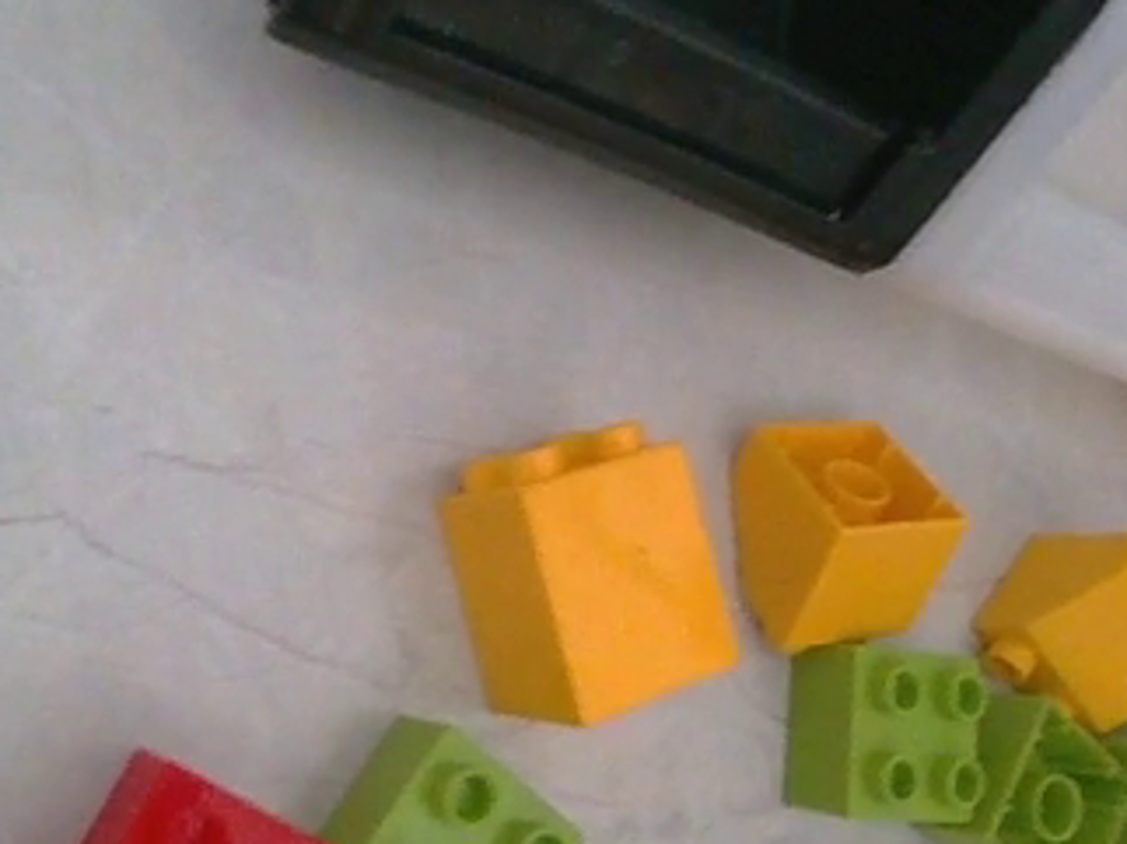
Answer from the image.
Operator: Identify the direction, left or right, in which the green lego @ x=887, y=716 must move to be horizontally centred in the picture.
Robot: Left.
Operator: Hey, can you tell me if the green lego @ x=887, y=716 is narrower than 2 centimetres?
Robot: No.
